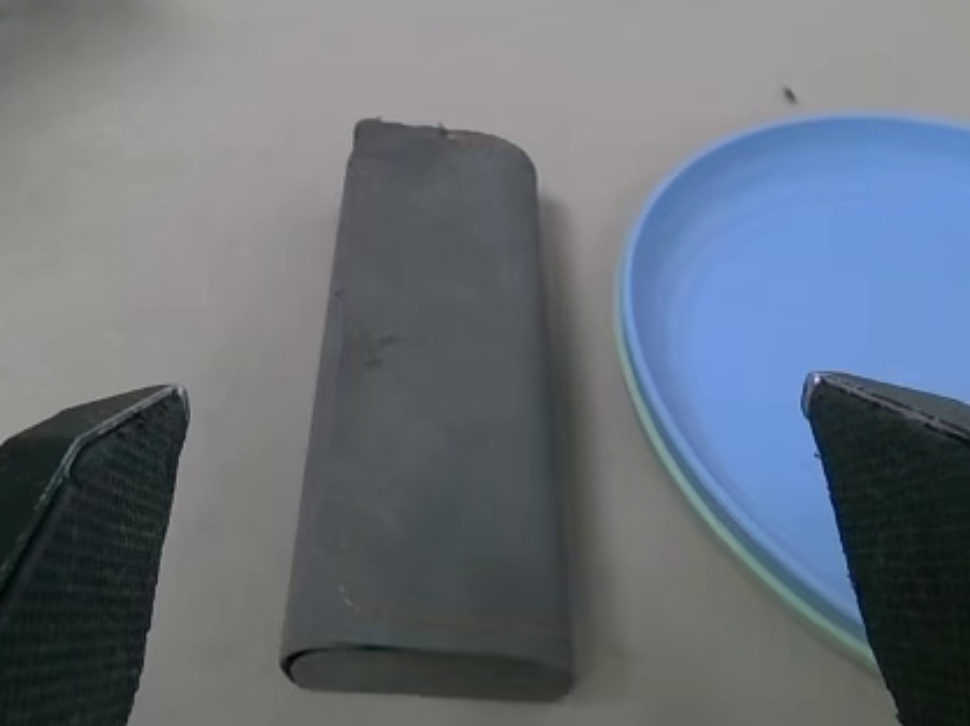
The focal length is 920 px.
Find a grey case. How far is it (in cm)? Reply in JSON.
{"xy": [430, 560], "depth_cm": 19.6}
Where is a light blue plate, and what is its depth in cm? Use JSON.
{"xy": [957, 260], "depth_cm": 27.6}
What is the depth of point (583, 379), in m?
0.25
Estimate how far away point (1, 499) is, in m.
0.07
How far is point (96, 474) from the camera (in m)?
0.08
